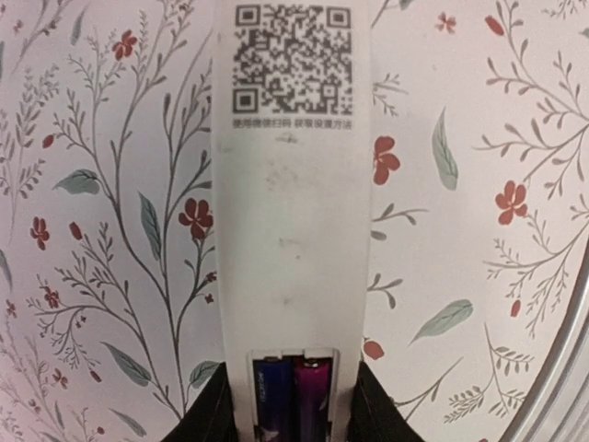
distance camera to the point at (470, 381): 12.1 centimetres
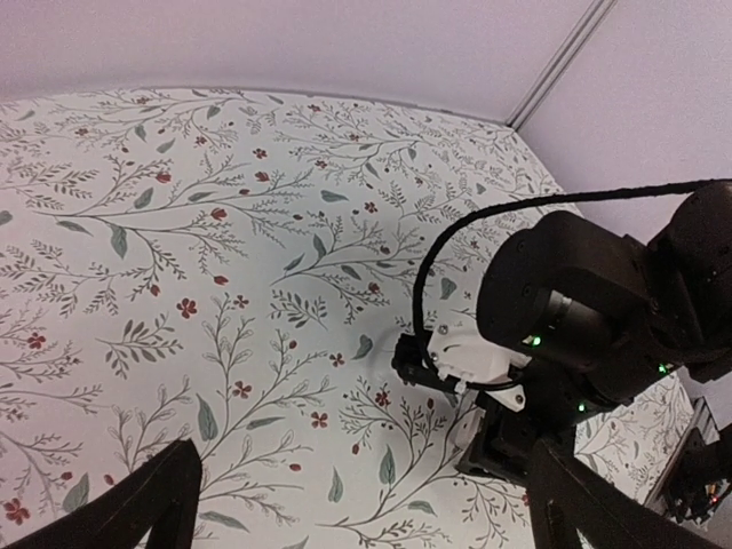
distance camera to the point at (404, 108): 62.8 centimetres
